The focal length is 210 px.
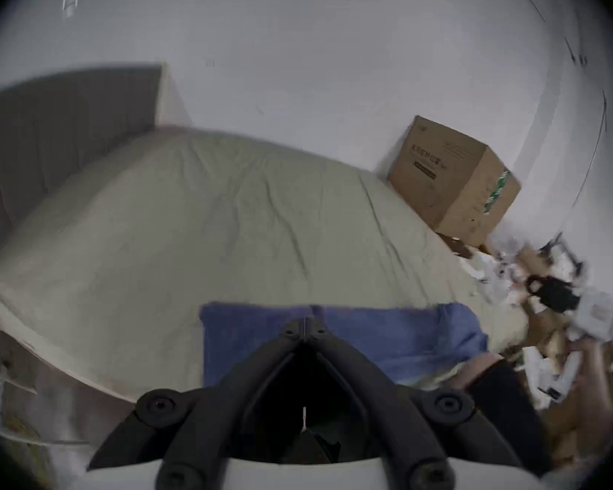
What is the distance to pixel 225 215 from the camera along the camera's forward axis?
1.475 ft

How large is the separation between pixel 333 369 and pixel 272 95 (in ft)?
3.989

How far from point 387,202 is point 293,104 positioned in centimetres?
72.9

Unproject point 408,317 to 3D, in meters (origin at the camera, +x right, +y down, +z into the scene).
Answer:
(0.218, 0.158, 0.405)

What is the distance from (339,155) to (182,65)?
1074 millimetres

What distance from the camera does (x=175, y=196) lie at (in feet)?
1.430

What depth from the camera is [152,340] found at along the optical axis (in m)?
0.208

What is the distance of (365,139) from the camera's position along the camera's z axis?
3.829ft

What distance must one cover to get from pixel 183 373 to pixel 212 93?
3.999 ft

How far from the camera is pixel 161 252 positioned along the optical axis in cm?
31.2

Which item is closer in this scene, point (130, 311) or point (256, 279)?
point (130, 311)

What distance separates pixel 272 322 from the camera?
301 mm

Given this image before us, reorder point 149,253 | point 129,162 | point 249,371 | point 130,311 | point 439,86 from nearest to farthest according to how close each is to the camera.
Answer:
point 249,371 < point 130,311 < point 149,253 < point 129,162 < point 439,86

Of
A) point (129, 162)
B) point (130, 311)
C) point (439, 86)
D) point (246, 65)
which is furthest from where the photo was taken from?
point (439, 86)

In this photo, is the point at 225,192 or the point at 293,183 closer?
the point at 225,192

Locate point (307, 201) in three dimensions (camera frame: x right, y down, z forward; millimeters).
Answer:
(5, -132, 637)

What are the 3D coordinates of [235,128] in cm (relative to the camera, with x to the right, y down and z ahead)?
(-40.0, -64.5, 101.4)

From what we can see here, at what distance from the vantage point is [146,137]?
25.09 inches

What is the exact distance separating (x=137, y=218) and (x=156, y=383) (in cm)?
32.4

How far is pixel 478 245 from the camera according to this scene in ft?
3.481

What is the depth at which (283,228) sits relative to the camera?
0.491 m

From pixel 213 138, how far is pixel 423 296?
39.96 inches

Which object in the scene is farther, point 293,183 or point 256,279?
point 293,183
